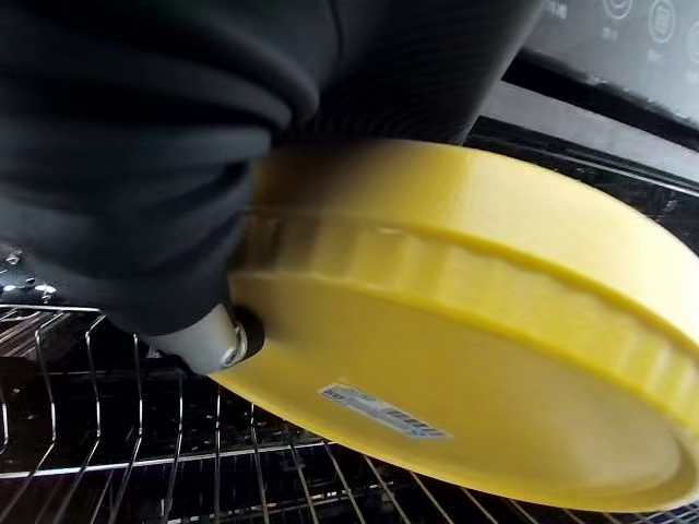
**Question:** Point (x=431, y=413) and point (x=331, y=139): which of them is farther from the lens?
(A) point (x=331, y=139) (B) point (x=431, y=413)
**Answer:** B

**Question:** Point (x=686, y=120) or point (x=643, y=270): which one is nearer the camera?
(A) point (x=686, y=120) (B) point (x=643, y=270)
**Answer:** B

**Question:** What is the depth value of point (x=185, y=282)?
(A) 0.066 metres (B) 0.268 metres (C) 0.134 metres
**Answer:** A

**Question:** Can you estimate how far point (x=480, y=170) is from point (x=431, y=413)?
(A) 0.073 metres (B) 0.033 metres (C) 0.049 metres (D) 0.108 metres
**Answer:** D

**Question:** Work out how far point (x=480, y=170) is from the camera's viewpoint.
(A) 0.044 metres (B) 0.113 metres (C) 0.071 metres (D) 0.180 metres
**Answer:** C

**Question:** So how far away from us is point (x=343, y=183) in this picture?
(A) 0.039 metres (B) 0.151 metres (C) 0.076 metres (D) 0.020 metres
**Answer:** C

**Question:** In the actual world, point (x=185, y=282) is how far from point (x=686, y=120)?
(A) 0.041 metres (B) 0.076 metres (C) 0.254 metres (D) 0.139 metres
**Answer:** C

